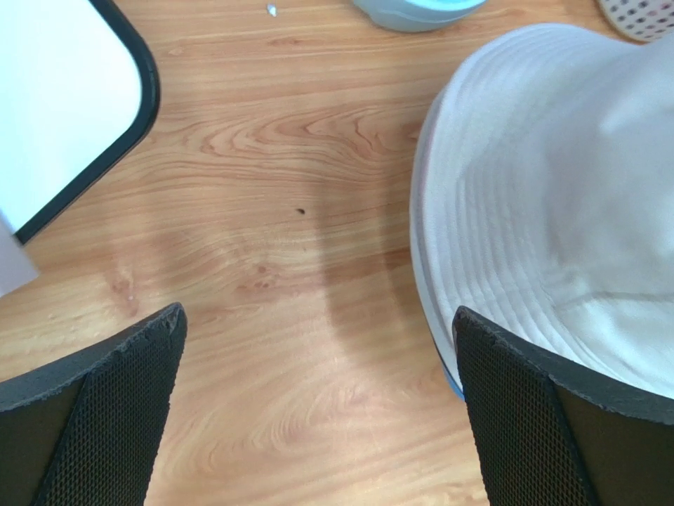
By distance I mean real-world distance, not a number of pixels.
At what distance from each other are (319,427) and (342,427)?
0.018 meters

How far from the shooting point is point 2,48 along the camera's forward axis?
158 millimetres

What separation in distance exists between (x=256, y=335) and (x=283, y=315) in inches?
0.92

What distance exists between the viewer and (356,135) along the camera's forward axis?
35.3cm

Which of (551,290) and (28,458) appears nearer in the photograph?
(28,458)

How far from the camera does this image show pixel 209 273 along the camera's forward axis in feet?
1.014

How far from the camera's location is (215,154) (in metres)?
0.319

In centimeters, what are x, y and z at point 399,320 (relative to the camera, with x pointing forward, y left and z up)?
(34.8, -4.7, -5.1)

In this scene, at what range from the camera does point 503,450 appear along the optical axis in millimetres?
109

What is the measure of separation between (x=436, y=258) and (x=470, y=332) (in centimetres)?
12.0

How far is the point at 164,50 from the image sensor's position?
315 millimetres

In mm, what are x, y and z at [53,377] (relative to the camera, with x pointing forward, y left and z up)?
(85, 55, -24)

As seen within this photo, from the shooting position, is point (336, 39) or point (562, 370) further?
point (336, 39)

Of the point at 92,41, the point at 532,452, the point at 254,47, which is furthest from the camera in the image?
the point at 254,47

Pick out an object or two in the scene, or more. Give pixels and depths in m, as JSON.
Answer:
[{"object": "beige hat", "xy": [604, 211], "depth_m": 0.176}]

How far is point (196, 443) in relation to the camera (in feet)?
0.968

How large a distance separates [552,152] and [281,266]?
18.9cm

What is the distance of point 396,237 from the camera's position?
0.354 m
